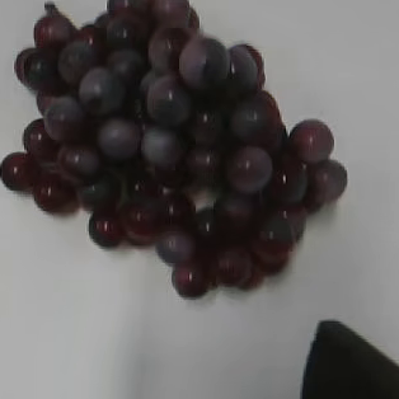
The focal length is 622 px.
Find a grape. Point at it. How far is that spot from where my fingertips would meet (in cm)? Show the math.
Where the fingertips would meet: at (131, 379), depth ≈ 12.1 cm
Grape: at (167, 132), depth ≈ 23.9 cm
Ahead = object depth − fingertip depth = 23.9 − 12.1 = 11.8 cm
Right of the fingertips ≈ 1.3 cm
Down from the fingertips ≈ -7.0 cm
Distance = √(ahead² + right² + down²) = √(11.8² + 1.3² + (-7.0)²) = 13.8 cm
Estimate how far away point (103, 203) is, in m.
0.266
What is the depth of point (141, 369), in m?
0.271
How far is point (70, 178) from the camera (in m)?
0.258
